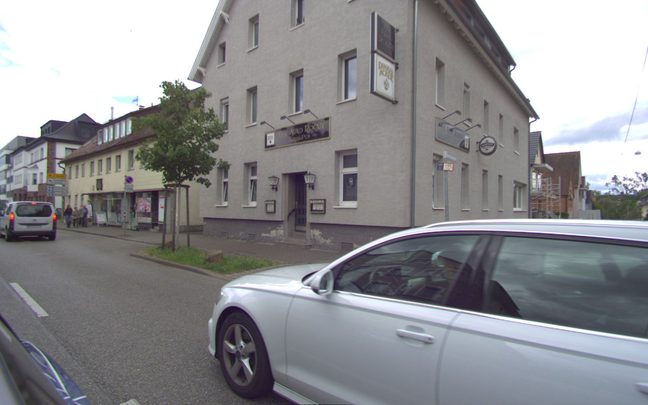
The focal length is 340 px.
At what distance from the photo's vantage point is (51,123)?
41984 mm

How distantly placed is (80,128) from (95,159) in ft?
60.3

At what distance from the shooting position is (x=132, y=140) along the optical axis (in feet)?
72.6

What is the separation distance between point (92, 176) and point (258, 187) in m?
22.5

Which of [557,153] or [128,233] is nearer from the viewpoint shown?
[128,233]

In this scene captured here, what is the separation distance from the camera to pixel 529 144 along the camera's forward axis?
2372cm

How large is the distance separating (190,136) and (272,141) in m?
3.68

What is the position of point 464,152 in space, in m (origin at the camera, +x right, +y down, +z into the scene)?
(5.73, -1.88, 13.27)

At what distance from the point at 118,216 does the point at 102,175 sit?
3797 millimetres

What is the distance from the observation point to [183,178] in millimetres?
11516

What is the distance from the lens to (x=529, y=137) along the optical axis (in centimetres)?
2375

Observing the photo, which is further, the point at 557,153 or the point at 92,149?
the point at 557,153

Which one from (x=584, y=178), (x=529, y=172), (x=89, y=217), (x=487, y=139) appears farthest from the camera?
(x=584, y=178)

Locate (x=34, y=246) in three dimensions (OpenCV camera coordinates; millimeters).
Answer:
(-11064, 1705, 13106)

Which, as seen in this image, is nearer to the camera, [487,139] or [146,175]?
[487,139]

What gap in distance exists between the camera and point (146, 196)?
22.0 meters

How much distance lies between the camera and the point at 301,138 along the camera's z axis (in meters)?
12.3

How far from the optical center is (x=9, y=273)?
295 inches

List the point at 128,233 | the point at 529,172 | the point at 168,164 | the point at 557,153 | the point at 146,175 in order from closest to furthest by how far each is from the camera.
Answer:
the point at 168,164 → the point at 128,233 → the point at 146,175 → the point at 529,172 → the point at 557,153

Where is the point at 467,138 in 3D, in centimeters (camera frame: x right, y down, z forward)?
(591, -243, 1342)

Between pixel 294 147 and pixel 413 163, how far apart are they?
4.65 m

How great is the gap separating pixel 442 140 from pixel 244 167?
8.15 meters

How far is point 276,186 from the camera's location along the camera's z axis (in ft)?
43.0
